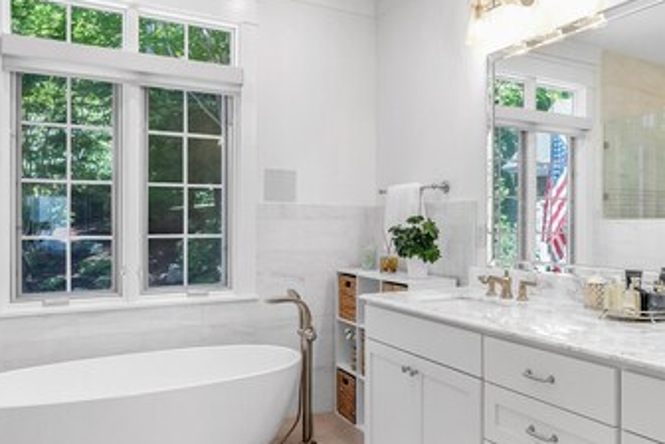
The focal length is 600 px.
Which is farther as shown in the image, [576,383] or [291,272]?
[291,272]

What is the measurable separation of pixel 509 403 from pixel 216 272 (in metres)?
2.30

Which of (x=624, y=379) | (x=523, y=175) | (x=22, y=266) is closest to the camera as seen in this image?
(x=624, y=379)

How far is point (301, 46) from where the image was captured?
3822 mm

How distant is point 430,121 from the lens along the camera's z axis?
3.40m

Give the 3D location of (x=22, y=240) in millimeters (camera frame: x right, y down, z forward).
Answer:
(-1532, 96, 3370)

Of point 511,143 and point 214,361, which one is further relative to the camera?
point 214,361

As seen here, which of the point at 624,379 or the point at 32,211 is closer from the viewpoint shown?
the point at 624,379

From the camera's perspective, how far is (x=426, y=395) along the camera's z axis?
2262mm

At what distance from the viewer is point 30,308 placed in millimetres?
3310

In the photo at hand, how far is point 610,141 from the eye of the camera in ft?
7.33

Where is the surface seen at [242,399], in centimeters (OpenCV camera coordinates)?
(-39, 80, 284)

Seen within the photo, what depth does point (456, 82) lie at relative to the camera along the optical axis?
3.15 m

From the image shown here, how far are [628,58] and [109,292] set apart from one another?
9.45ft

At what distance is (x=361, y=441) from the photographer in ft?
11.1

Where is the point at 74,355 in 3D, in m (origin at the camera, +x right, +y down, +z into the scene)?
(-1.29, 0.68, 3.35)

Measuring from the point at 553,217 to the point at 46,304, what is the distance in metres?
2.57

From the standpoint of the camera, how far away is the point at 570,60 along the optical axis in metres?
2.42

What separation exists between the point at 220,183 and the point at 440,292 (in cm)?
158

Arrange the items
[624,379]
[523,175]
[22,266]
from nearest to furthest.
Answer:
[624,379]
[523,175]
[22,266]

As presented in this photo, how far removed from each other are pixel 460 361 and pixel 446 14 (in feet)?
6.61

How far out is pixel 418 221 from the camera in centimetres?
320

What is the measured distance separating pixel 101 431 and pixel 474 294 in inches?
65.3
